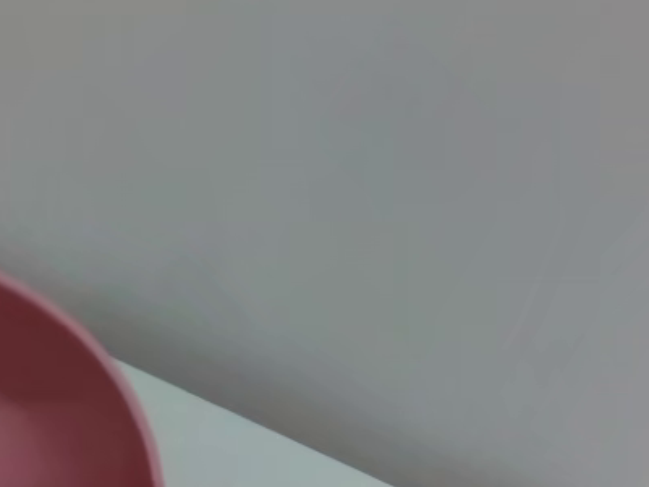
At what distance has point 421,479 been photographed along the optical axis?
0.47m

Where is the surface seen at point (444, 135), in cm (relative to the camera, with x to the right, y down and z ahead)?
(4.5, -4.1, 37.6)

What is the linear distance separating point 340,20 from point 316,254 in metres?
0.10

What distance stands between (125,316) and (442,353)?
16.0 cm

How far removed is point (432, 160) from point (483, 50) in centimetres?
4.8

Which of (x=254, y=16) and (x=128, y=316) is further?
(x=128, y=316)

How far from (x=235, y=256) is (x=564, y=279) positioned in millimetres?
144

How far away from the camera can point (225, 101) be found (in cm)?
40.1

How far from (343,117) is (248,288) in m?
0.10

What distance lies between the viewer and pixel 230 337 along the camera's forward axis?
46.5 centimetres

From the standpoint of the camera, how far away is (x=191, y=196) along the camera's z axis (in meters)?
0.43

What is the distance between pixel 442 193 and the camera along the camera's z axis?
388mm

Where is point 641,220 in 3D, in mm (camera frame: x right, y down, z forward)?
(116, -8, 366)

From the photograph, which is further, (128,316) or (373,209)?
(128,316)

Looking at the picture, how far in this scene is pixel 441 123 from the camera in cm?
37.4

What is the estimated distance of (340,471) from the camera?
0.45 m

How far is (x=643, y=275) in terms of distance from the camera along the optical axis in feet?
1.24

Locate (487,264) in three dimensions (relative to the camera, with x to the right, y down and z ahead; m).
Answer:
(0.066, 0.009, 0.397)

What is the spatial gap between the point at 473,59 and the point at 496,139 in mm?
32

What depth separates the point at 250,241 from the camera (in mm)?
432
